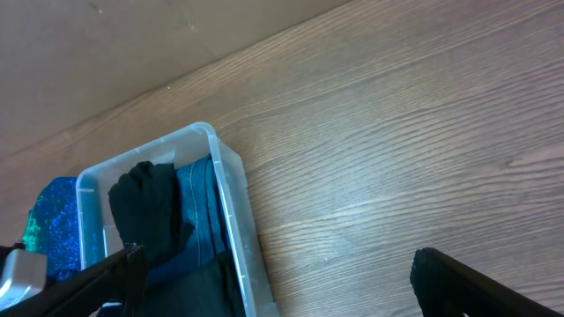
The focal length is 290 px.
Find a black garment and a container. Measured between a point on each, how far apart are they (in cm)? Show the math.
Black garment: at (144, 194), depth ≈ 46.3 cm
Container: at (182, 146), depth ≈ 47.2 cm
Difference in the image plane ≈ 9.8 cm
Depth difference = 47.2 − 46.3 = 0.9 cm
Distance = √(difference in the image plane² + depth difference²) = √(9.8² + 0.9²) = 9.8 cm
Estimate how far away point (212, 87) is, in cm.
61.4
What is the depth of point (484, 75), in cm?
45.3
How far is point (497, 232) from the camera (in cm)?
40.5
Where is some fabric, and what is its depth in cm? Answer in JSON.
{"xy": [200, 203], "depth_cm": 47.4}
